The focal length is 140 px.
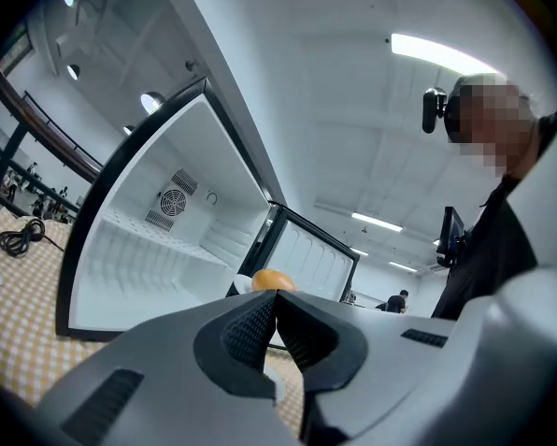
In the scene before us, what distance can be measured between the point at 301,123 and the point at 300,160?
2.216ft

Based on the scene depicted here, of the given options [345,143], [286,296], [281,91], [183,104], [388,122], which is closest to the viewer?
[286,296]

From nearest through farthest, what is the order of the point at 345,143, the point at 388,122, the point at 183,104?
the point at 183,104, the point at 388,122, the point at 345,143

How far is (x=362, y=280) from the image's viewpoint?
4.925 metres

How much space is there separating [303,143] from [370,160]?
1.446 meters

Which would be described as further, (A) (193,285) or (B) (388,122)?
(B) (388,122)

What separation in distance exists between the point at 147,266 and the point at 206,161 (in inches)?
14.67

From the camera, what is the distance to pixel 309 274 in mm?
485

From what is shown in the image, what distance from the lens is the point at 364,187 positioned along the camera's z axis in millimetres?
3119

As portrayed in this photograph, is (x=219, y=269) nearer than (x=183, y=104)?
No

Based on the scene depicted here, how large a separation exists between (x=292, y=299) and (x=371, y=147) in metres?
3.165

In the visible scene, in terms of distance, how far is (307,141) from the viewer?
8.459 ft

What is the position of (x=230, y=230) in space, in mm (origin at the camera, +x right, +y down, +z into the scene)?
(-170, 27, 482)

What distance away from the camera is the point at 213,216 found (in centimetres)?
51.9

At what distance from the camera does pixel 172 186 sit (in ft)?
1.135

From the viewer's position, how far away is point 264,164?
71.04 inches

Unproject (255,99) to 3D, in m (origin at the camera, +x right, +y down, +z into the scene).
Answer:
(-0.224, -1.246, 1.131)

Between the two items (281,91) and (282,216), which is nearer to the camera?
(282,216)

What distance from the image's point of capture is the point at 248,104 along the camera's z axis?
1.077 meters

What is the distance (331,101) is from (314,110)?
36.4 centimetres

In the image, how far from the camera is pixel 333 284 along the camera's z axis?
511mm

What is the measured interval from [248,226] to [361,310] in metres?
0.431

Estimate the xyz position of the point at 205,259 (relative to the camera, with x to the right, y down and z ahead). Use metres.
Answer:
(-0.191, 0.096, 0.337)
